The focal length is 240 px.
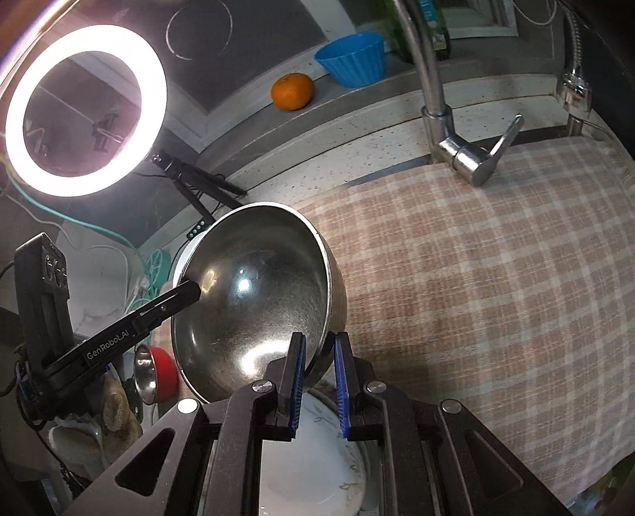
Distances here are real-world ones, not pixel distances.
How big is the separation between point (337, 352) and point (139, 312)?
5.01 inches

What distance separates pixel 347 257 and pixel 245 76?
1.343 ft

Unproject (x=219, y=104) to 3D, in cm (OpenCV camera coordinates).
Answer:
(-20.5, -35.5, 38.4)

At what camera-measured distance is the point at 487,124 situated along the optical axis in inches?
10.35

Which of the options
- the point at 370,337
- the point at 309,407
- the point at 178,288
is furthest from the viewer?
the point at 370,337

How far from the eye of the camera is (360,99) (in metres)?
0.309

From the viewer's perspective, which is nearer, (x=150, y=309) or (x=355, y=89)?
(x=150, y=309)

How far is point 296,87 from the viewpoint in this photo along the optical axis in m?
0.293

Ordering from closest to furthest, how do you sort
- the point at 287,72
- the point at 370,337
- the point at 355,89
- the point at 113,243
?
the point at 370,337, the point at 355,89, the point at 287,72, the point at 113,243

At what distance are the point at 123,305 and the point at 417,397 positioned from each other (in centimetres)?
73.0

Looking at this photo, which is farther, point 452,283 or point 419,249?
point 419,249

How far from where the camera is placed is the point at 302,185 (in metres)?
0.394

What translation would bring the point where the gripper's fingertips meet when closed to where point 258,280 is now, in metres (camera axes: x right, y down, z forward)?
(-0.050, -0.033, 0.065)

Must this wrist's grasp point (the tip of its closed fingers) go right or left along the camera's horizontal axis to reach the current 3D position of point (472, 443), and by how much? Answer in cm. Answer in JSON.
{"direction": "right", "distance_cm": 4.4}

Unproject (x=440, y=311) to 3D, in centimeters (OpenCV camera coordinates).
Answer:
(11.5, 3.4, 21.0)

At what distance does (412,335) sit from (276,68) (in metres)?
0.493

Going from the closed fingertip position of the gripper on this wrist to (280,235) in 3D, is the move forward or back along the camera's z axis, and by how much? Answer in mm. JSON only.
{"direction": "forward", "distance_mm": 52}

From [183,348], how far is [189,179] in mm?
269

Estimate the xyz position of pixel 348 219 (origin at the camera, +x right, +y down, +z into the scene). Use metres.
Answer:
(0.036, -0.069, 0.292)

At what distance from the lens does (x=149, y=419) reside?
0.424 m

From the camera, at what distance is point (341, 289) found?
5.46 inches

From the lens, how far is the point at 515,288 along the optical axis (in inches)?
7.05

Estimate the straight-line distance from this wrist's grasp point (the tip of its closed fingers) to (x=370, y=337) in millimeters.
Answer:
118

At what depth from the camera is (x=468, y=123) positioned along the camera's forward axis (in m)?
0.280

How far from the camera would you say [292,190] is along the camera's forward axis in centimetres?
40.1

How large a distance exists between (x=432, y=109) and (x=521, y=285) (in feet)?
0.645

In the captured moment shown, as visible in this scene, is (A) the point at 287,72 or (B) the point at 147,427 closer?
(A) the point at 287,72
